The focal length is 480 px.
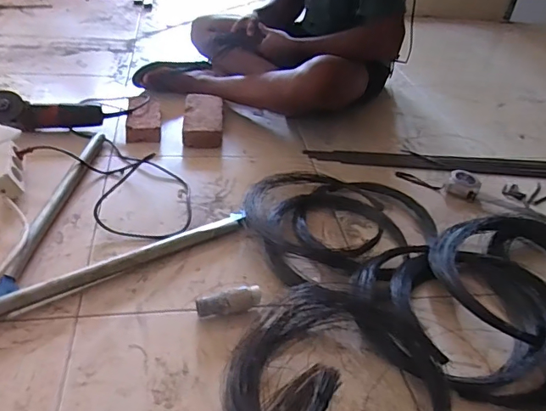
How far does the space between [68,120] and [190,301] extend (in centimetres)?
65.6

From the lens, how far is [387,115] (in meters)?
1.33

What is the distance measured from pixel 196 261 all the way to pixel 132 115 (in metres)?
0.51

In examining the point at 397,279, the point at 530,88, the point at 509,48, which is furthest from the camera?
the point at 509,48

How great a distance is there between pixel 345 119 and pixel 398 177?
25.5cm

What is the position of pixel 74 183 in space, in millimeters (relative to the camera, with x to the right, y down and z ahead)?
(-419, -46, 1009)

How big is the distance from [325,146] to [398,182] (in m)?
0.20

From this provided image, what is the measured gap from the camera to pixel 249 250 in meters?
0.91

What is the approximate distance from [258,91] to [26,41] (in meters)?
0.91

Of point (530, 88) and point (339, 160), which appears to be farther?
point (530, 88)

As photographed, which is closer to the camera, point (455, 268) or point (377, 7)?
point (455, 268)

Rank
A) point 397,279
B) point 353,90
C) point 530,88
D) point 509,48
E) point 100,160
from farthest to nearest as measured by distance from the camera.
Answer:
point 509,48 > point 530,88 > point 353,90 > point 100,160 > point 397,279

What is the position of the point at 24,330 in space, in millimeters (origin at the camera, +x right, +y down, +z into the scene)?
(-377, 189, 725)

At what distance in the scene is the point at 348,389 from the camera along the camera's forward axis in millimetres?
683

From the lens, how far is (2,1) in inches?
73.36

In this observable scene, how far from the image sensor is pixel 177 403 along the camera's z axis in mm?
667

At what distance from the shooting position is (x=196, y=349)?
73.2cm

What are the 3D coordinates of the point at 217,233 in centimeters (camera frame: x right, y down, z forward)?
(-10.8, 5.3, 92.9)

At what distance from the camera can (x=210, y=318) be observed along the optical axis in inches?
30.50

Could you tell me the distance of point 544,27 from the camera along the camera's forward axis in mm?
1776

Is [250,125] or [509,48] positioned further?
[509,48]

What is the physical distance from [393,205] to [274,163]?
30.5cm

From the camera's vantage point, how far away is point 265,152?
1184mm
